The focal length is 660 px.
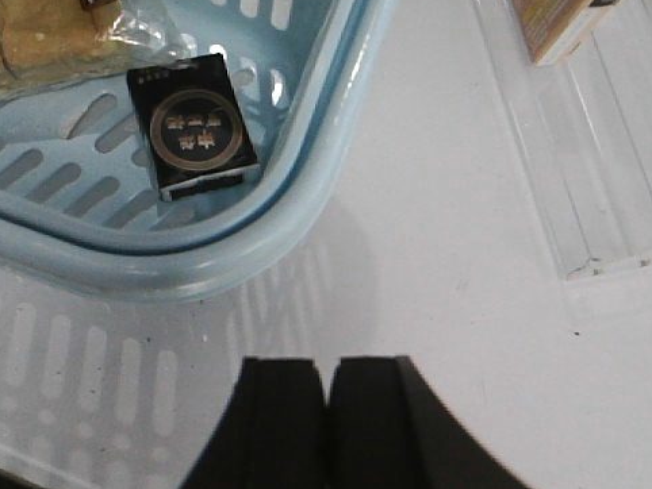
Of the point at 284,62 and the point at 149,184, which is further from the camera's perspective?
the point at 284,62

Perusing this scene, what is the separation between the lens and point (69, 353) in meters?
0.35

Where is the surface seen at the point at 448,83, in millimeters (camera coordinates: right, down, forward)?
(80, -105, 434)

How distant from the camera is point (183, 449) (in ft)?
1.13

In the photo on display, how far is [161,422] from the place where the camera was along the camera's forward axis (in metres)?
0.35

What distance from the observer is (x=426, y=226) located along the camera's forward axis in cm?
40.1

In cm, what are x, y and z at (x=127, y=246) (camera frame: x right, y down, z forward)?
(-5.3, 0.1, 17.9)

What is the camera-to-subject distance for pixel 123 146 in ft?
1.24

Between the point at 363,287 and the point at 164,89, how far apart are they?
0.16 metres

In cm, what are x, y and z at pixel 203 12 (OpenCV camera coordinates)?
(-7.4, -14.0, 39.9)

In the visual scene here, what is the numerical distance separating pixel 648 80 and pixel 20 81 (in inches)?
15.64

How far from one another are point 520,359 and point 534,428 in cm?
3.8

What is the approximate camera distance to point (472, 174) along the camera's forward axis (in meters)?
0.42

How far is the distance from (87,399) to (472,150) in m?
0.27

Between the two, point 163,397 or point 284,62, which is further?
point 284,62

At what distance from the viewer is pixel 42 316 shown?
0.35 meters

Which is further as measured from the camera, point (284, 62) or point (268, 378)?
point (284, 62)

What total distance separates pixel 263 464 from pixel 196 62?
326mm

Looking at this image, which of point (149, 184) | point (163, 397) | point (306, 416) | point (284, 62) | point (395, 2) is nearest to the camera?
point (306, 416)

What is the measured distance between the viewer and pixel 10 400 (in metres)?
0.34

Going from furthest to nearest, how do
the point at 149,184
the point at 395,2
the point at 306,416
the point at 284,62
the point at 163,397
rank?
the point at 284,62, the point at 149,184, the point at 163,397, the point at 395,2, the point at 306,416

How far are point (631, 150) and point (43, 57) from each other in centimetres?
36.0

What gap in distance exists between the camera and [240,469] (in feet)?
0.28
